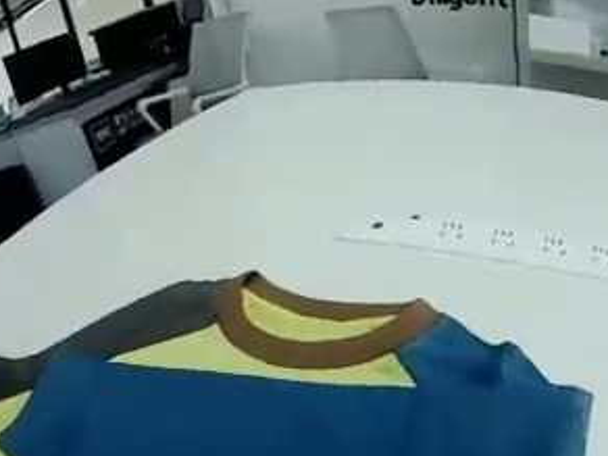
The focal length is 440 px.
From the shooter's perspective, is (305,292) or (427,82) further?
(427,82)

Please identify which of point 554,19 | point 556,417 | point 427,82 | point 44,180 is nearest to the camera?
point 556,417

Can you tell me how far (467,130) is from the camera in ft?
1.81

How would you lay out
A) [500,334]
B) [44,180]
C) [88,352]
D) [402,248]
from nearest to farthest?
[500,334]
[88,352]
[402,248]
[44,180]

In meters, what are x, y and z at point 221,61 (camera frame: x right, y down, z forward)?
(-0.358, -0.791, 1.927)

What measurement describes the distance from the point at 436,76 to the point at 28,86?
92.93 inches

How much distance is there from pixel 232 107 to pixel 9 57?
213.3 cm

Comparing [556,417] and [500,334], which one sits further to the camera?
[500,334]

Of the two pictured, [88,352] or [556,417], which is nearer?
[556,417]

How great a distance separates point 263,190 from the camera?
45.9cm

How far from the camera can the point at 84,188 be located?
1.981 ft

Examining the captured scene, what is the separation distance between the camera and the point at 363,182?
0.44 m

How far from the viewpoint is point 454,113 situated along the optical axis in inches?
24.38

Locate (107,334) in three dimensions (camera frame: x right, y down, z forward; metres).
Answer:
(-0.138, 0.071, 0.279)

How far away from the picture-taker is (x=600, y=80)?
160.2cm

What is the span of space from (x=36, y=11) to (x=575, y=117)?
4.76 metres

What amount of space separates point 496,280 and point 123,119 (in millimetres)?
2106

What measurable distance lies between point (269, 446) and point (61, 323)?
0.22 metres

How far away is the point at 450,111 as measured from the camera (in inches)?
24.81

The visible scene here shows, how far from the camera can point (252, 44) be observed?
7.682ft

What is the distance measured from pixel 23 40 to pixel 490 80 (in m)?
4.42

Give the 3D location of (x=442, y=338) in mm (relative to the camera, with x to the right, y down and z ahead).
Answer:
(78, 59, 231)

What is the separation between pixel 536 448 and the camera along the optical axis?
0.525 feet
